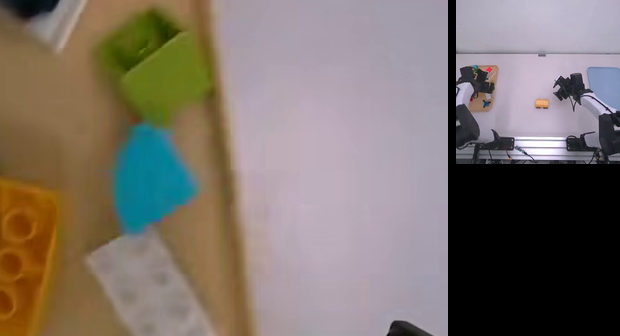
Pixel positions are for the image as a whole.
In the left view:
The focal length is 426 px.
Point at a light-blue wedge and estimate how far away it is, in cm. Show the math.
Position in the image: (152, 176)
Endpoints: (126, 143), (165, 216)
Size in the image = √((165 − 126)² + (216 − 143)²) = 83 px
Physical size ≈ 3.2 cm
Distance from the camera = focal length × physical size ÷ size in the image = 426 × 3.2 ÷ 83 = 16.4 cm
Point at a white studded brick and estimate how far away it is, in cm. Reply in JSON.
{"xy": [152, 301], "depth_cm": 18.8}
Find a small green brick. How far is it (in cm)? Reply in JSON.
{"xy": [166, 78], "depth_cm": 16.5}
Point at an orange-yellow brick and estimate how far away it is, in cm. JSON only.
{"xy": [10, 262], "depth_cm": 16.8}
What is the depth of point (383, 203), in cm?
19.3
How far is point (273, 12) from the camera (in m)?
0.19
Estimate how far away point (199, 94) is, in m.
0.17
